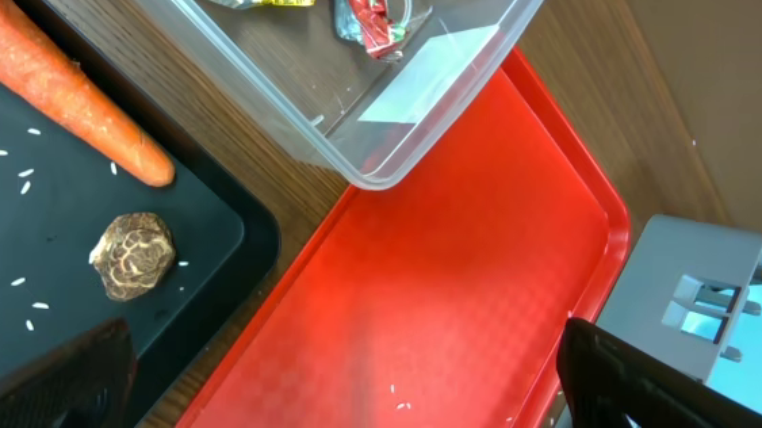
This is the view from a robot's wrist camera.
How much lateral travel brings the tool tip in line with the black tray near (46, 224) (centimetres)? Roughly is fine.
About 16 centimetres left, I think.
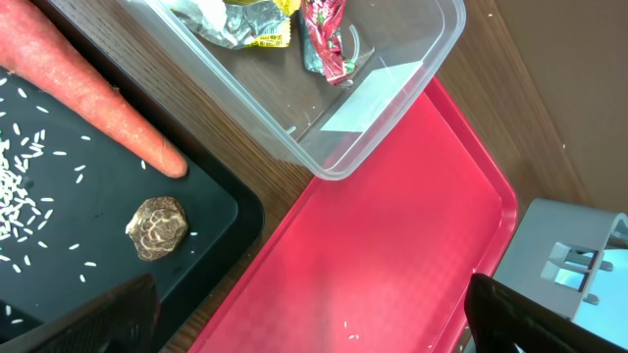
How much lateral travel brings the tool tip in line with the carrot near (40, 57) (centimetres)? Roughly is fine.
About 15 centimetres left, I think.
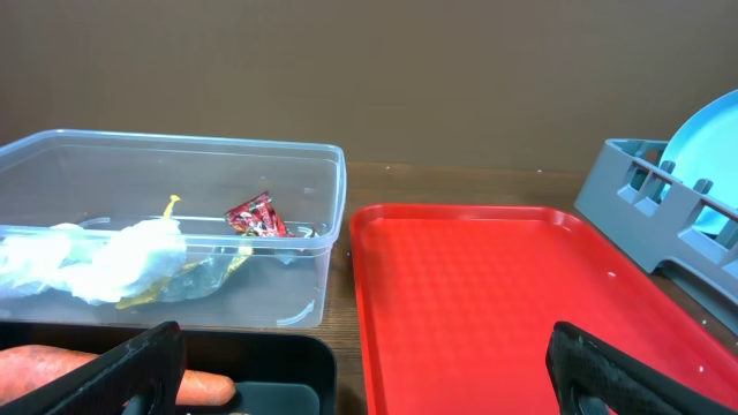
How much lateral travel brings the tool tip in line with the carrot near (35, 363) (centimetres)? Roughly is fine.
About 20 centimetres left, I think.
